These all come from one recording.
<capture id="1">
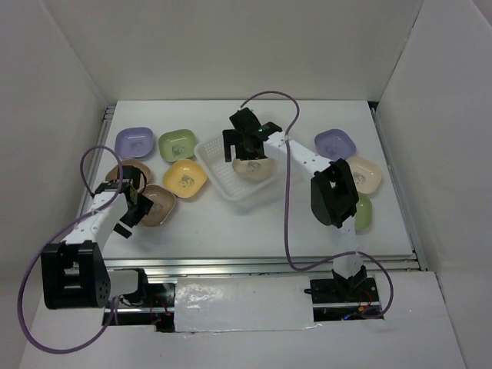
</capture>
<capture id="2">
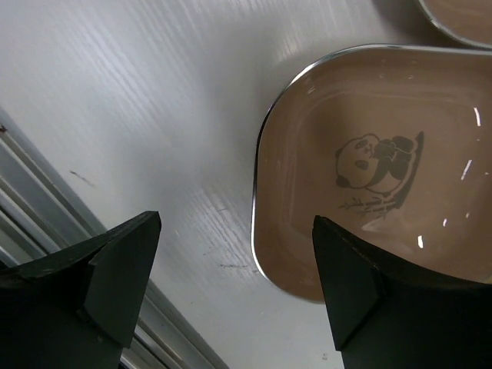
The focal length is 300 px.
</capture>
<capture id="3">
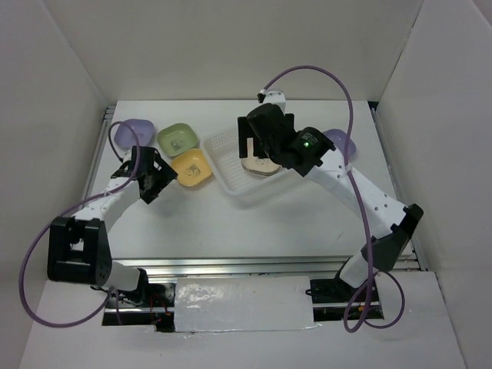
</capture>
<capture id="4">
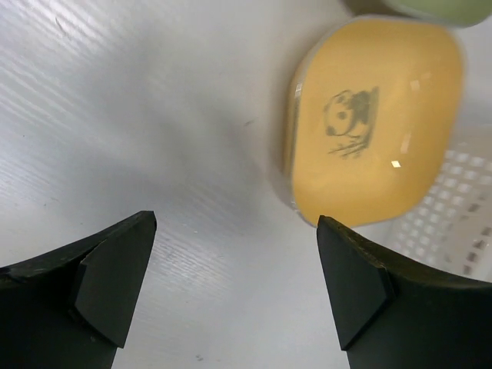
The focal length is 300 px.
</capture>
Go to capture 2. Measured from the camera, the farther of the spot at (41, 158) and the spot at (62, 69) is the spot at (41, 158).
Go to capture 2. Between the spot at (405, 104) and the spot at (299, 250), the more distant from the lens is the spot at (299, 250).
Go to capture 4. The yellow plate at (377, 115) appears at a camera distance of 24.3 cm.
